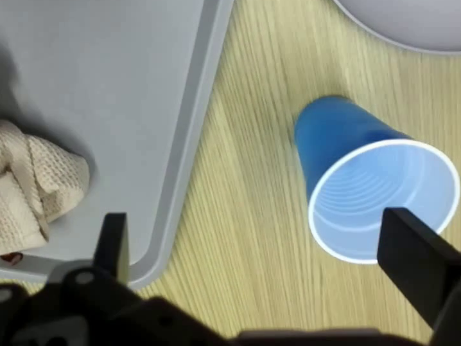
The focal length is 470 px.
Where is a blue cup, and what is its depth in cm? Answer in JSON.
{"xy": [371, 169], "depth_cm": 37.0}
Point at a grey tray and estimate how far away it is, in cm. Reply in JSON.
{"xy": [88, 27], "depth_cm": 35.5}
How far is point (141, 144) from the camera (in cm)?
40.2
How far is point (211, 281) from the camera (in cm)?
47.8
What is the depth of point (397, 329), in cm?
50.9
